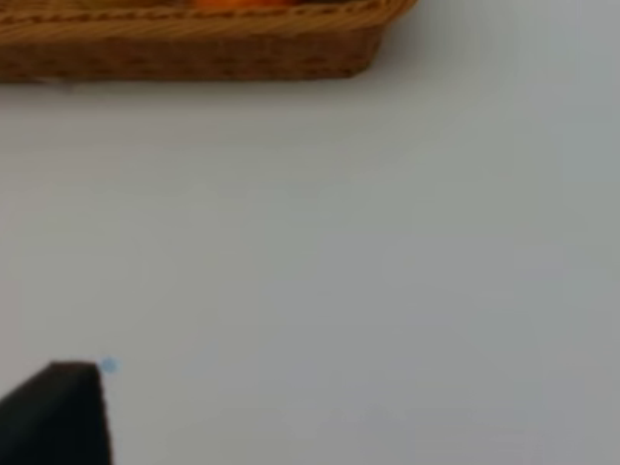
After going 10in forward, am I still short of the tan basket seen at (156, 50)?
yes
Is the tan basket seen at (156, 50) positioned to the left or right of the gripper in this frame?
left
